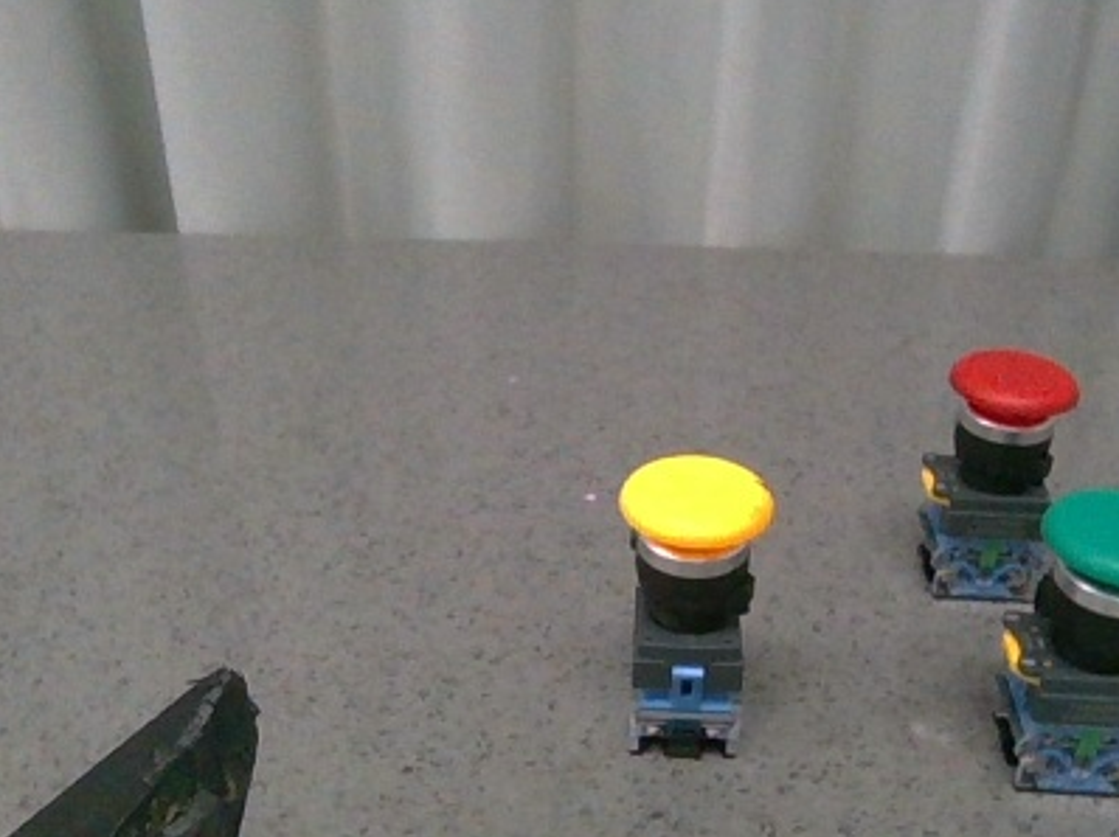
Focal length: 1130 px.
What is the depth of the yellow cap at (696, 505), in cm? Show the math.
Actual span: about 3.9 cm
Edge pixels: (619, 505), (774, 505)
Apparent span = 774 - 619 = 155 px
Distance = focal length * actual span / apparent span = 1130 * 3.9 / 155 = 28.4 cm
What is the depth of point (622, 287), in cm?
61.0
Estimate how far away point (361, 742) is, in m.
0.307
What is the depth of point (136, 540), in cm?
39.1
